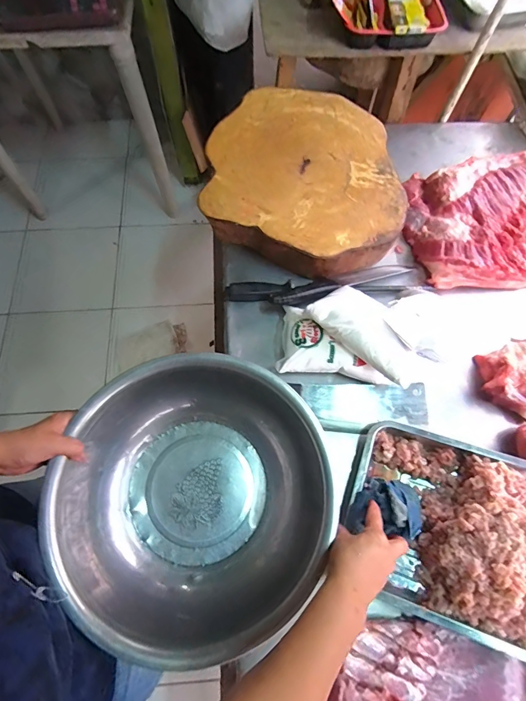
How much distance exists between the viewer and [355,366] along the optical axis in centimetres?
65.9

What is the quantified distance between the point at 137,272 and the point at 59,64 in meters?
0.927

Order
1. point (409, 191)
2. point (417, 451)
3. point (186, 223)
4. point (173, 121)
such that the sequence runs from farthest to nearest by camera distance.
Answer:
point (186, 223), point (173, 121), point (409, 191), point (417, 451)

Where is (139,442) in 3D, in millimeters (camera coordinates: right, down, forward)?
(-193, 143, 583)

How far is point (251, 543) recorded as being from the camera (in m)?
0.585

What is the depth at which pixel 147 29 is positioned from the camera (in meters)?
1.137

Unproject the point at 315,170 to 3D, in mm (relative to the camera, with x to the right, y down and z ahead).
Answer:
(105, -359, 747)

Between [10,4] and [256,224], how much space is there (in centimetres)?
85.6

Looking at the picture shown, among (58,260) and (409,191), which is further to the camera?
(58,260)

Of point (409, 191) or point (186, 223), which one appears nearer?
point (409, 191)

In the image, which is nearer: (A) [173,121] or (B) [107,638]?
(B) [107,638]

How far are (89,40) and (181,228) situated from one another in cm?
65.8

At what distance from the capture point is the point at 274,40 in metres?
0.801

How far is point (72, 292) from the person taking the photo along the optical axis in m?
1.486

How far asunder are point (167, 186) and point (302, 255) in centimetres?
110.1

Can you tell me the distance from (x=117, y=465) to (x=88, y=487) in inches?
2.02

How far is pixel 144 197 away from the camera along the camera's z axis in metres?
1.671

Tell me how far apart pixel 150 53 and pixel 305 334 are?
1169mm

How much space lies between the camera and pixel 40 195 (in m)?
1.639

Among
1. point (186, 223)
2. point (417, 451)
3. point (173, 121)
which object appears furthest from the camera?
point (186, 223)

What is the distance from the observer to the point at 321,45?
2.683ft

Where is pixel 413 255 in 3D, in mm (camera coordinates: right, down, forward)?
(318, -201, 792)

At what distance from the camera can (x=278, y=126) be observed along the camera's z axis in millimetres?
782
